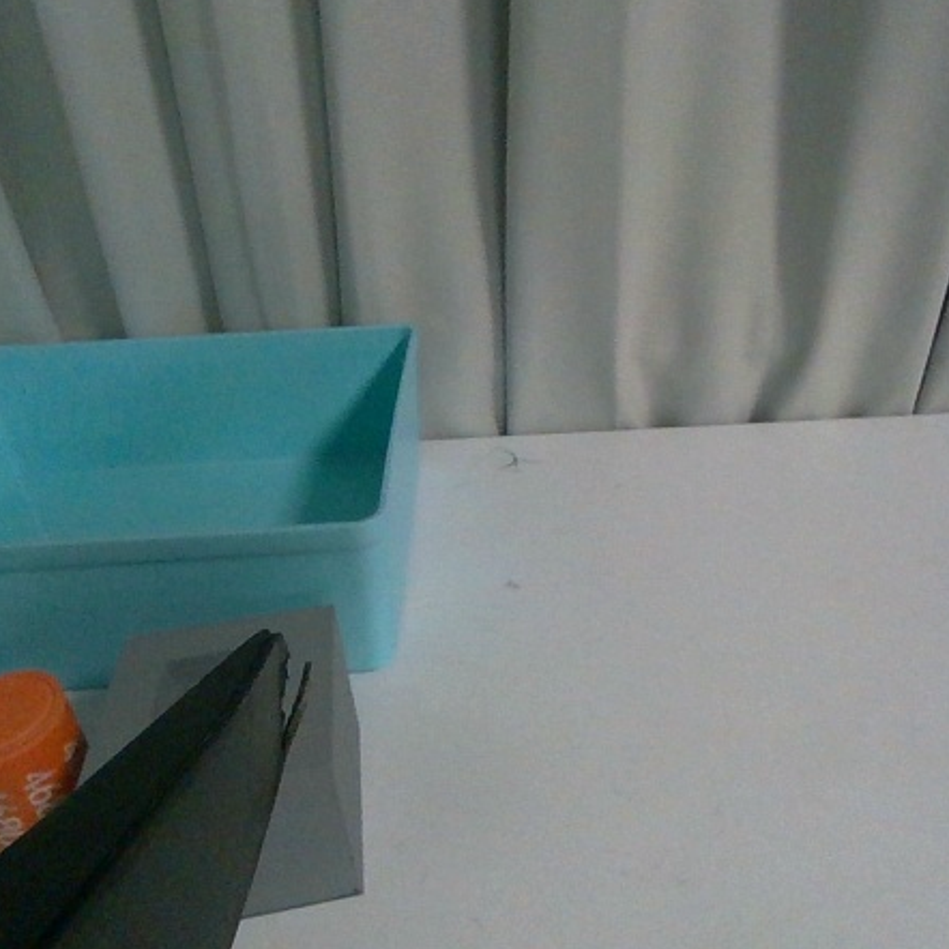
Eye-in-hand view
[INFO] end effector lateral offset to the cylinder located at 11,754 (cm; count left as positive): +20.3
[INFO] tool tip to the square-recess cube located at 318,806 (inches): 10.2
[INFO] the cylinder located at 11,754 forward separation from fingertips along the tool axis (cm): 14.1
